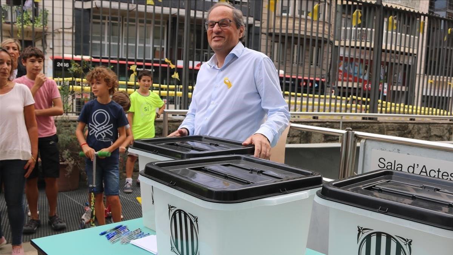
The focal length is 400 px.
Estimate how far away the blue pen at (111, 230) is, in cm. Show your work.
Edge pixels: (99, 234), (123, 225)
Actual size across the line of sight: about 10.7 cm
Size in pixels = sqrt((123 - 99)^2 + (234 - 225)^2) = 26 px
Depth = focal length * actual size / size in pixels = 400 * 10.7 / 26 = 164.6 cm
